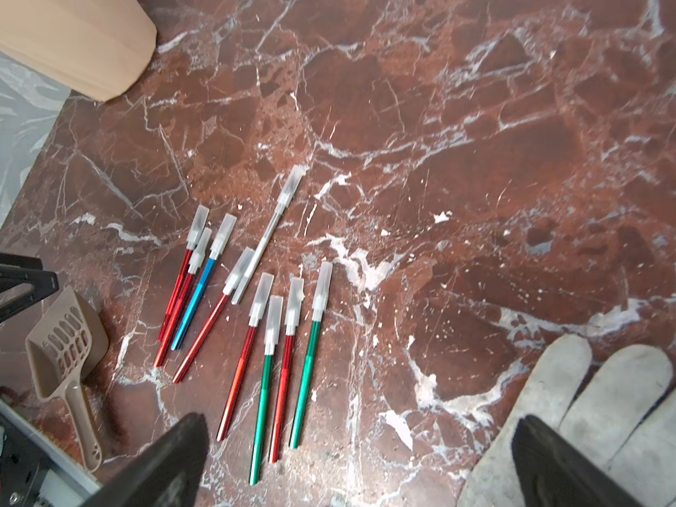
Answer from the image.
In which direction, rightward or leftward from the camera, would a sideways sweep of the translucent white protective cap at x=322, y=287 bring it into contact with the white work glove? rightward
If you push the white work glove sideways from its left side, as seen from the camera, does it move toward the gripper or away from the gripper? away from the gripper
Suppose scene points in front of the lens get negative z values. Which object's z is the maximum of the two, the translucent white protective cap at x=322, y=287 or the white work glove? the white work glove
